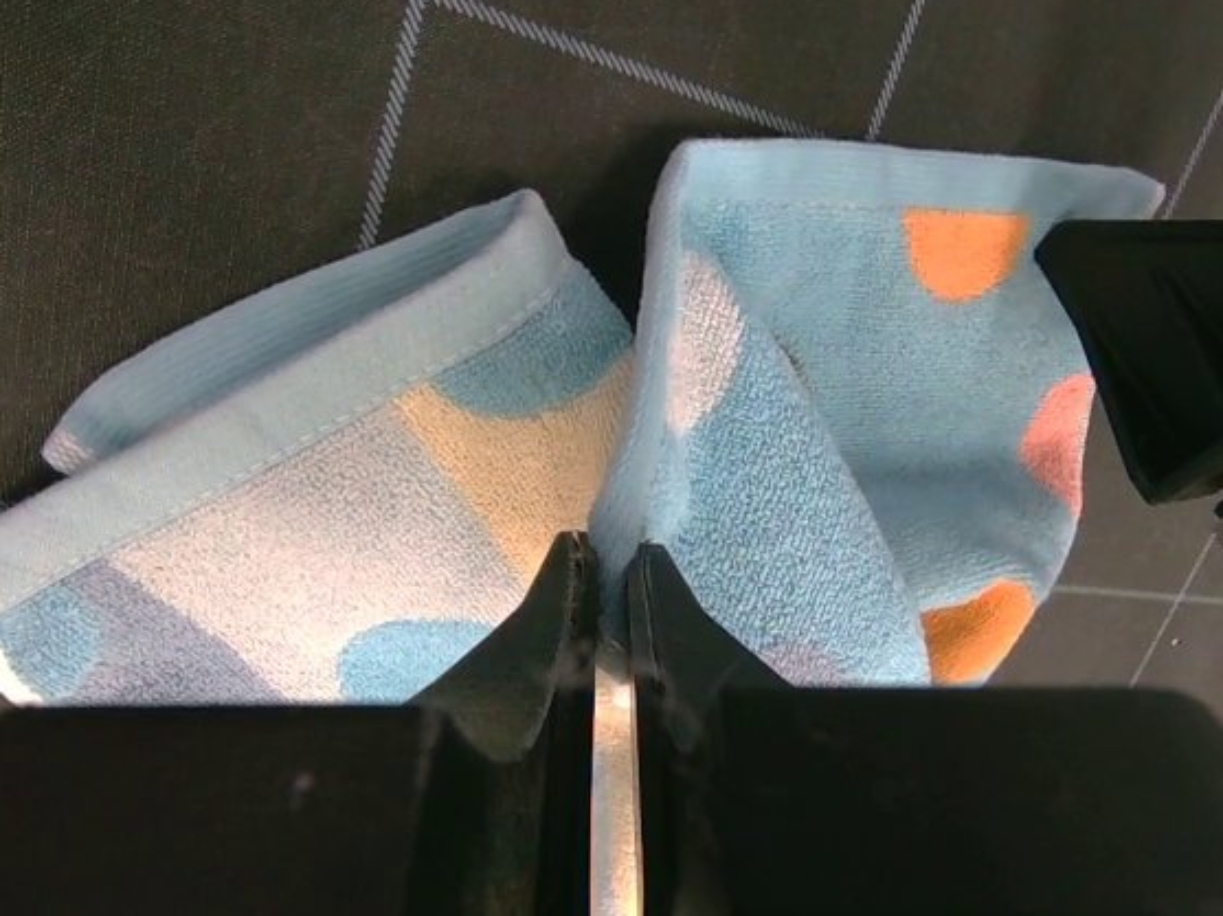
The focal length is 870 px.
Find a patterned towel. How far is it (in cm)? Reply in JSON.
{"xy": [315, 490], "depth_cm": 15.9}
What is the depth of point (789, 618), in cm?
17.0
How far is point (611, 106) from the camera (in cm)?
17.3
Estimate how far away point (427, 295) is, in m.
0.15
